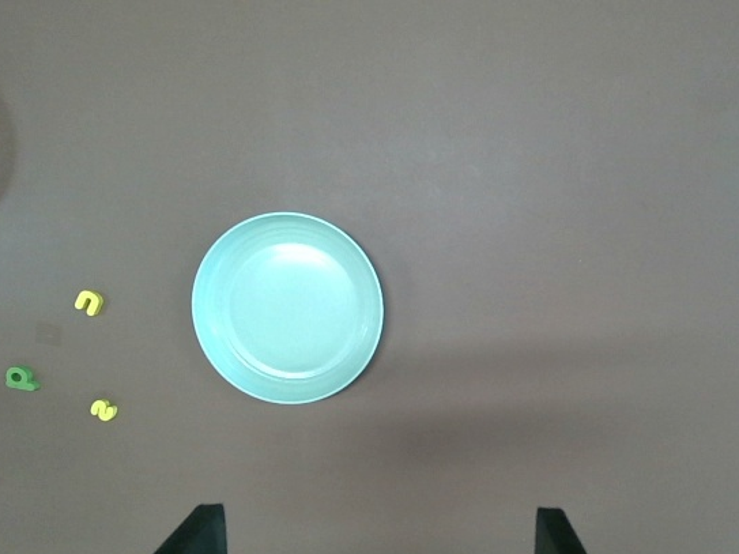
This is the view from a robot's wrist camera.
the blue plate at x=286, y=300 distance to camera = 563 mm
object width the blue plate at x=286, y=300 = 199 mm
